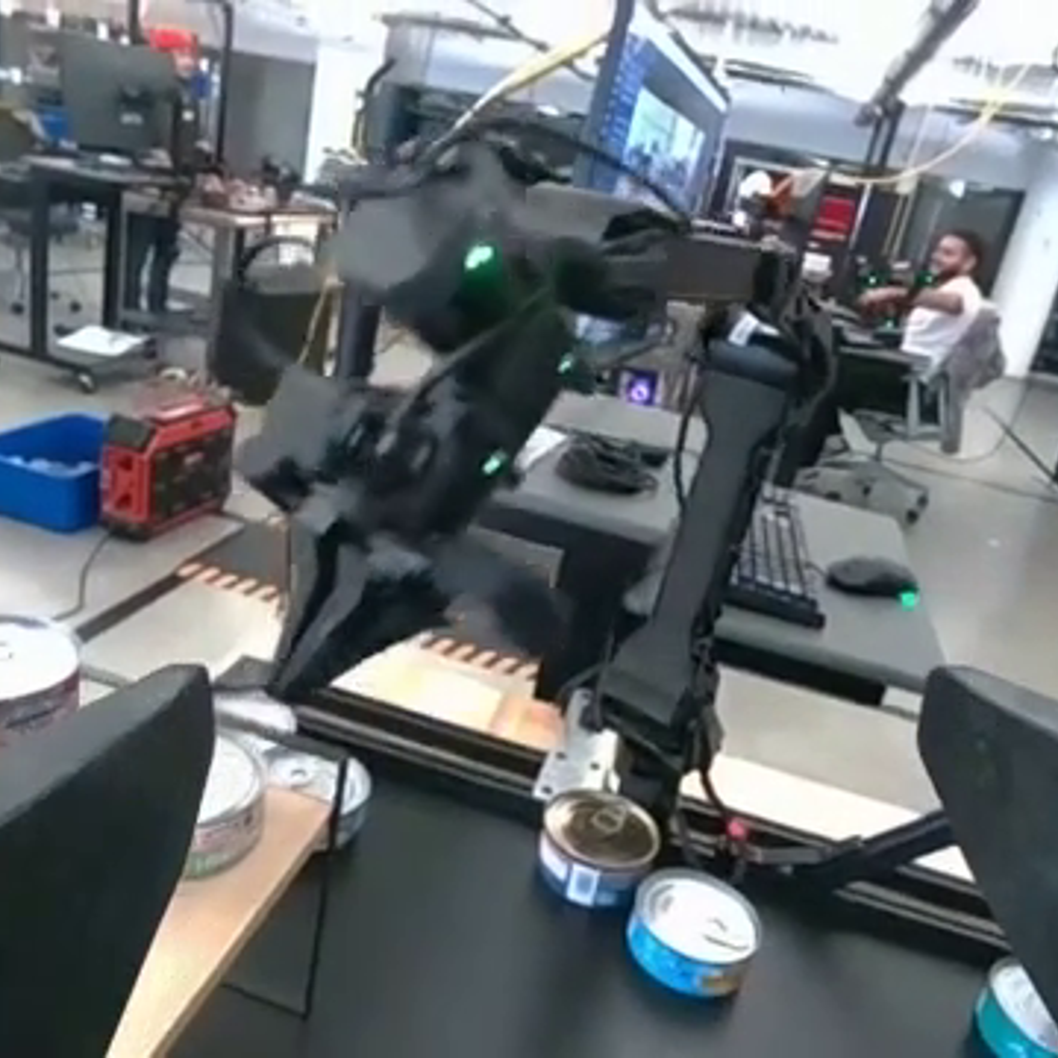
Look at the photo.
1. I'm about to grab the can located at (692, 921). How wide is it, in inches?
Maybe 3.1 in.
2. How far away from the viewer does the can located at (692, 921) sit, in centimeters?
63.8 cm from the camera.
